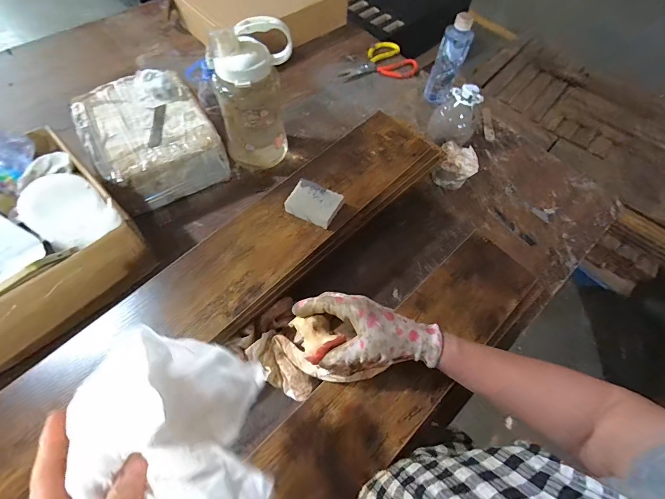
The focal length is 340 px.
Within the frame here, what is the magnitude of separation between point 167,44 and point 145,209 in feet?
1.67

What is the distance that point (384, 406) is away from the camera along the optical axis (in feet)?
1.39

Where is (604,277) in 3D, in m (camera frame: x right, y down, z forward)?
(1.025, 0.107, 1.269)

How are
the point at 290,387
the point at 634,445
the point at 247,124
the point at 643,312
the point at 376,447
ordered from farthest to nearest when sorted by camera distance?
the point at 643,312, the point at 247,124, the point at 290,387, the point at 376,447, the point at 634,445

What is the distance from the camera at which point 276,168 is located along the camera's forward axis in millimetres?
674

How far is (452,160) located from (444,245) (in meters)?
0.17

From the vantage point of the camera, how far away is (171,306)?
1.381 ft

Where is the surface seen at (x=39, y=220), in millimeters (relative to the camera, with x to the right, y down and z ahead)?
(-377, -37, 433)

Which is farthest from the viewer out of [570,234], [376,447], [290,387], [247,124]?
[570,234]

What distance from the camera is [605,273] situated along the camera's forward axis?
1.26 metres

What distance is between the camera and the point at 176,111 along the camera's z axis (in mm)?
588

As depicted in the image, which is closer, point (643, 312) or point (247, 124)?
point (247, 124)

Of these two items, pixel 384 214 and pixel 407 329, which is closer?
pixel 407 329

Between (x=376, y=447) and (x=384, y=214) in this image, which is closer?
(x=376, y=447)

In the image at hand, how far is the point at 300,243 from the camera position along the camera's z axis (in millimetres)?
476

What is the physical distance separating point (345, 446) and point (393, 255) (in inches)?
12.04

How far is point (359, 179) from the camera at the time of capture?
525 millimetres

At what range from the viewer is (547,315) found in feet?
4.17

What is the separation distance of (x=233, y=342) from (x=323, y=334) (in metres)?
0.13

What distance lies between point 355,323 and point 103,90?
1.969 ft

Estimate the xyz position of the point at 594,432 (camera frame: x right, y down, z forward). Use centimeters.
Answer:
(23.7, 16.6, 30.4)

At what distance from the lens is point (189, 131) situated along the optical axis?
57.0 centimetres

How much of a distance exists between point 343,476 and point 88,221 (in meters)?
0.45
